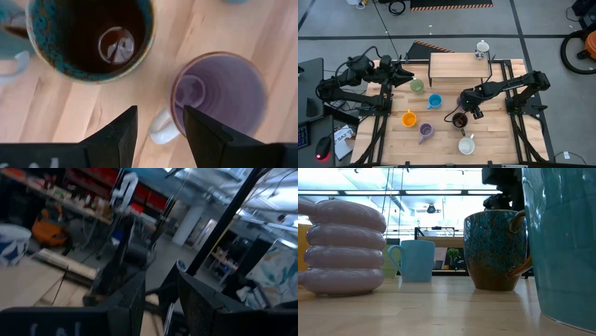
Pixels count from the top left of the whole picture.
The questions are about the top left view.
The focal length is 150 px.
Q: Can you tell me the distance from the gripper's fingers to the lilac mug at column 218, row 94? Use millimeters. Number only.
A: 110
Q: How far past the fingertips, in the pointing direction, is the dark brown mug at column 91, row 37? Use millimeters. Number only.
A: 115
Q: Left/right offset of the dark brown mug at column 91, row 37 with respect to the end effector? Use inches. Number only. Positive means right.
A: -3.4
